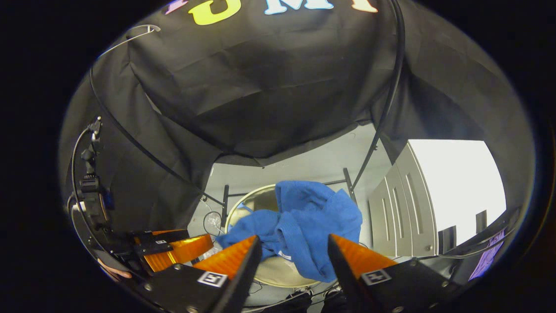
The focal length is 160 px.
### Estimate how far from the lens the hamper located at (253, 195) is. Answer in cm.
53.2 centimetres

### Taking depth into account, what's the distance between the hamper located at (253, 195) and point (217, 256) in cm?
44.1 centimetres

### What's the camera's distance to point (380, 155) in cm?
99.6 centimetres

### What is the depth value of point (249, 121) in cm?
99.1 centimetres

